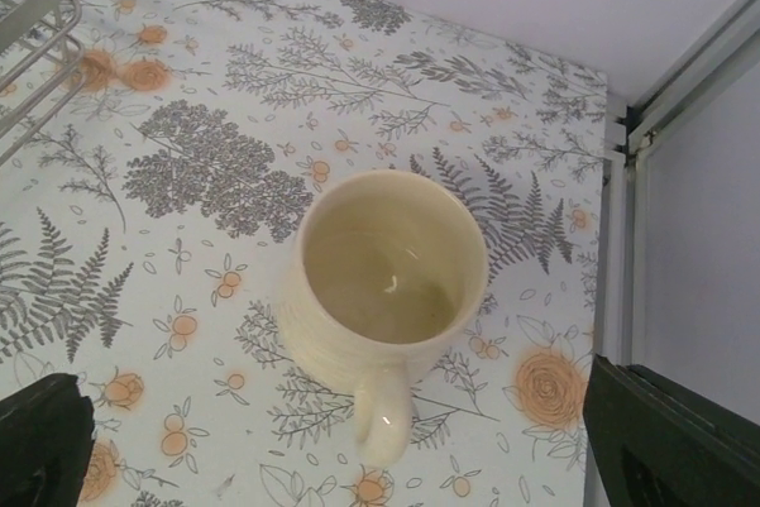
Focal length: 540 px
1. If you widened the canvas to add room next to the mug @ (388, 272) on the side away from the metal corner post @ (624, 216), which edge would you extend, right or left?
left
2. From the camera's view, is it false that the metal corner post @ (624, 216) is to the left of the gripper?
yes
